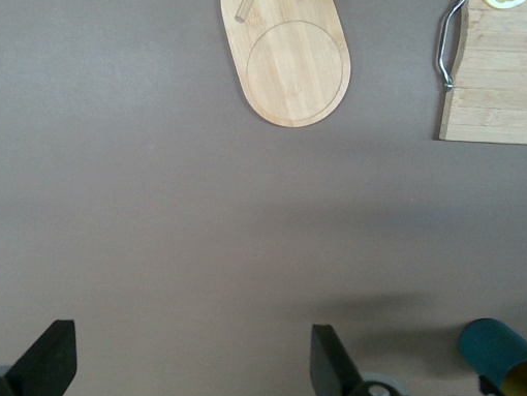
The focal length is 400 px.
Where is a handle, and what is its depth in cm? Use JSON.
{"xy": [448, 84], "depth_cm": 49.2}
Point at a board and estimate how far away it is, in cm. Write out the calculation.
Location: (290, 53)
Edge pixels: (230, 49), (338, 20)
Size in the image = sqrt((338 - 230)^2 + (49 - 20)^2) = 112 px
Real size ≈ 13.4 cm
Distance from the camera = focal length * real size / size in the image = 400 * 13.4 / 112 = 47.9 cm
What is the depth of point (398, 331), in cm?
58.2
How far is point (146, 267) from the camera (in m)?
0.571
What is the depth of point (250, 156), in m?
0.531
